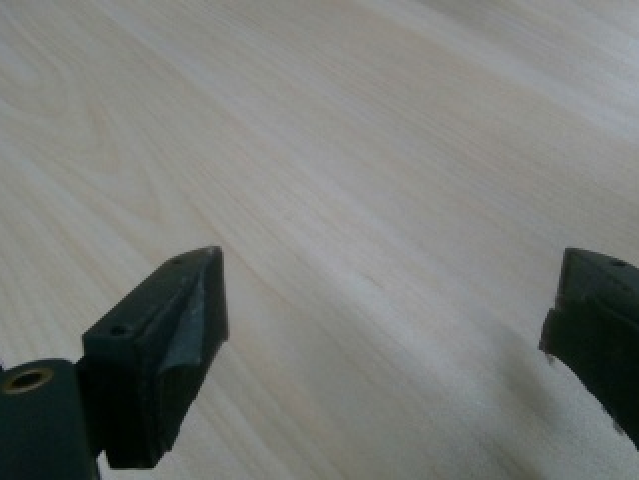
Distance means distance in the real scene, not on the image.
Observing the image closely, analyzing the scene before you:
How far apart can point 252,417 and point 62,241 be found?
0.095 meters

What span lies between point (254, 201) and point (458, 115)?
0.081 m

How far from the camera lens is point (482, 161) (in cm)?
14.7

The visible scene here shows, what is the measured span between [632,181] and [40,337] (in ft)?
0.644

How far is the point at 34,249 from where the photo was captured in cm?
15.9

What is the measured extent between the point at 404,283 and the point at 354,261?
0.056 ft

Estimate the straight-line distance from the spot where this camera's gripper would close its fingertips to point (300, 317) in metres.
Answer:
0.034

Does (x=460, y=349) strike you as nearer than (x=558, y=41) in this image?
Yes

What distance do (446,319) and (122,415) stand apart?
8.7cm

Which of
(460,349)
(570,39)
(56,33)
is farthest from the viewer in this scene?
(56,33)

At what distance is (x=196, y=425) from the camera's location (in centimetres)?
12.2

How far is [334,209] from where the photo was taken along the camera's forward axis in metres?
0.147

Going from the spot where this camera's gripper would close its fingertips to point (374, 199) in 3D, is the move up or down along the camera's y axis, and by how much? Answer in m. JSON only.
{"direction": "up", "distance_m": 0.020}

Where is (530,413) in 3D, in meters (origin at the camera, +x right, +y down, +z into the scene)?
(0.055, 0.045, 0.109)

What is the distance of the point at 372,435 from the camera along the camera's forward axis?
0.370 ft

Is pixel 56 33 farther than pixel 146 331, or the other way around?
pixel 56 33

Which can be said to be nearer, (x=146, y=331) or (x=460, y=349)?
(x=146, y=331)

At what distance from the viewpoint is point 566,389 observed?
11.0 centimetres

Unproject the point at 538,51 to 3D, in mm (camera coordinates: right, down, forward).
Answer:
(87, -75, 166)

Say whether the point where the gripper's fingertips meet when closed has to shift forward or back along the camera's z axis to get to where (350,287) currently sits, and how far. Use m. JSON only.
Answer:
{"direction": "forward", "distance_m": 0.021}

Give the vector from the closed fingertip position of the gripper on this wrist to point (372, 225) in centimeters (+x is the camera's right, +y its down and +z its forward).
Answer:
(0.1, -1.1, 3.0)

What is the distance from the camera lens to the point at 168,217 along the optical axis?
15.6cm

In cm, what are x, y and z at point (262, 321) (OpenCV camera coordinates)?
(-1.7, 2.4, 13.3)

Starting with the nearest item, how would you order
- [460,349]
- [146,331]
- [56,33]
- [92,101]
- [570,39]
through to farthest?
[146,331] < [460,349] < [570,39] < [92,101] < [56,33]

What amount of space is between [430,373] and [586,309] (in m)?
0.049

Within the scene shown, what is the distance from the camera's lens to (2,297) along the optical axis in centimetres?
15.2

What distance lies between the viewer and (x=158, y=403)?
0.068 meters
